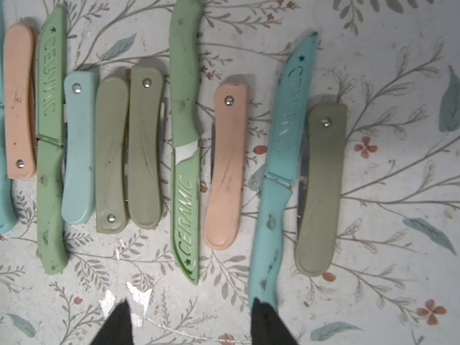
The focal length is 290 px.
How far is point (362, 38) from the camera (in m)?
0.177
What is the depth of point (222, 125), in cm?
18.6
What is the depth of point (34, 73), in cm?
20.2
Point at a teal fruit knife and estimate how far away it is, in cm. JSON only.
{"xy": [294, 80], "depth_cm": 18.0}
